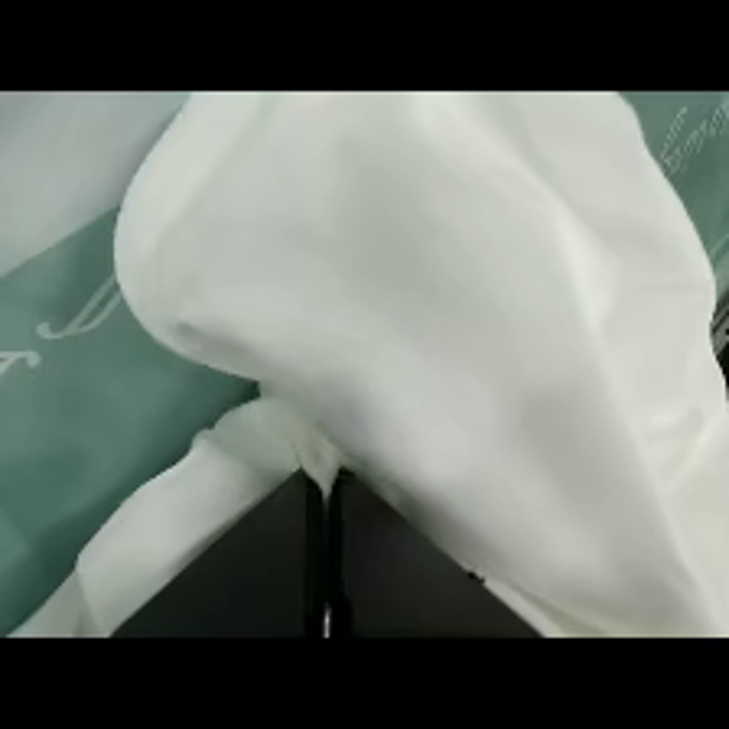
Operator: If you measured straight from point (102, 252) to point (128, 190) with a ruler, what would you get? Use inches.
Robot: 0.6
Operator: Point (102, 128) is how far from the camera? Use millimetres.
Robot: 169
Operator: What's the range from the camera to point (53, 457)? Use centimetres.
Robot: 18.8
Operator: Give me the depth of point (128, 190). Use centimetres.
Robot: 17.9
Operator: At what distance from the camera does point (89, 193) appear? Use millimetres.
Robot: 172
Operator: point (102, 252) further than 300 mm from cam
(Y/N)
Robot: N
